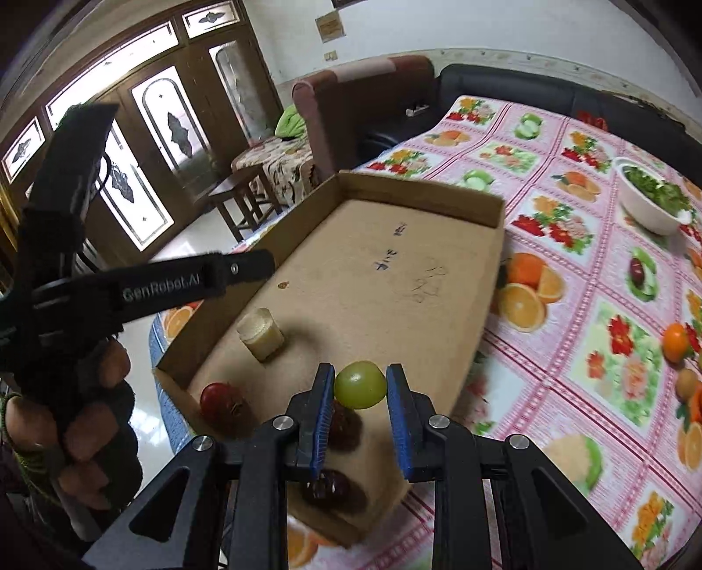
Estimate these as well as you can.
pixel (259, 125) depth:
100.8 inches
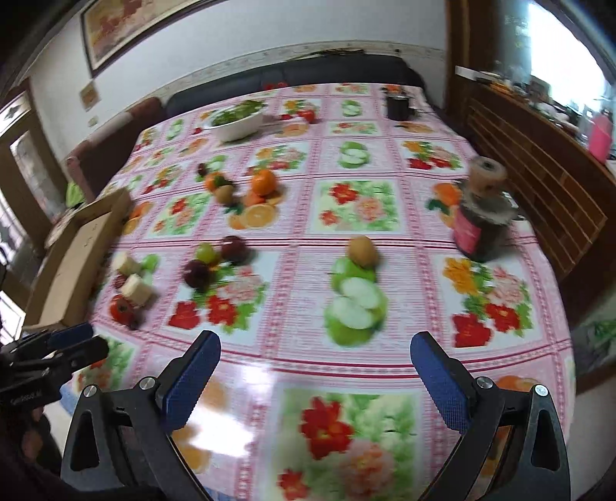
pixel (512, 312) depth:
6.1 inches
